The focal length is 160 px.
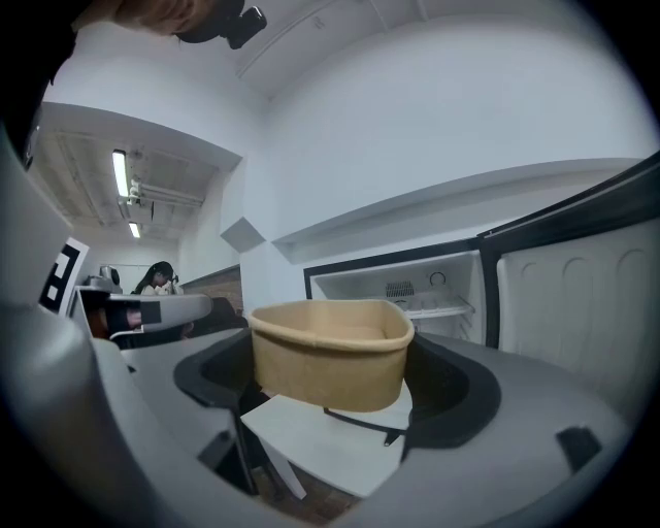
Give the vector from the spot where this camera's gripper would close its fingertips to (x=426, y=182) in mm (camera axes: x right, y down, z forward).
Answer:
(356, -341, 373)

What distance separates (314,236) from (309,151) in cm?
51.0

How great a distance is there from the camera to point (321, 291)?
0.419 metres

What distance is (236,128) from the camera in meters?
0.862

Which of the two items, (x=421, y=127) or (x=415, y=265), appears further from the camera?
(x=421, y=127)

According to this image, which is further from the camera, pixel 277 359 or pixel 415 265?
pixel 415 265

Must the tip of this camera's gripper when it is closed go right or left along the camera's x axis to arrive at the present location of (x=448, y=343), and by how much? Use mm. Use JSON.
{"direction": "right", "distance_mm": 60}

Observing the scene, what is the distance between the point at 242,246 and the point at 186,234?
3.595 m

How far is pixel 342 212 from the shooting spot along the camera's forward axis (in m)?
0.666

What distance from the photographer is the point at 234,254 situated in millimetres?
1337

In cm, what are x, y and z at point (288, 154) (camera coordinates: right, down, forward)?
(-27.7, -70.0, 88.4)

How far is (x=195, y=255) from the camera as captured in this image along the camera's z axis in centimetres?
229.3

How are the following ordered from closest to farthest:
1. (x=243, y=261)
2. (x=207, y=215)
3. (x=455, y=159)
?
(x=455, y=159), (x=243, y=261), (x=207, y=215)

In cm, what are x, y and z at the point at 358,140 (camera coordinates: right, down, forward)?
(13.1, -57.0, 62.4)

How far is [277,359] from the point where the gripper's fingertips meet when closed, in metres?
0.044

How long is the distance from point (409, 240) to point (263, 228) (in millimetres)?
820

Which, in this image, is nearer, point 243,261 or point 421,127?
point 421,127

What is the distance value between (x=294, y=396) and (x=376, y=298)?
480 millimetres

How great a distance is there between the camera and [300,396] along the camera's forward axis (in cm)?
6.2

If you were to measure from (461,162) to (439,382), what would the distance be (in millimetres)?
689

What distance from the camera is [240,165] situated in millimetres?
913

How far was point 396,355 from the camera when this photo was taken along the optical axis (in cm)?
6.1

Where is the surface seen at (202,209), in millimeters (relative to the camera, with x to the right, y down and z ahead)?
(-2216, -888, 2180)

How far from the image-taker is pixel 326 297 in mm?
430

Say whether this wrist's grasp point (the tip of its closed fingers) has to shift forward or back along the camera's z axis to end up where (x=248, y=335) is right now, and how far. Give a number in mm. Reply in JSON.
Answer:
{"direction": "back", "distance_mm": 36}

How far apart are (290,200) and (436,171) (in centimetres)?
73.4

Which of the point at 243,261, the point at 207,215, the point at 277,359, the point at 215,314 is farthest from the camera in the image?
the point at 207,215
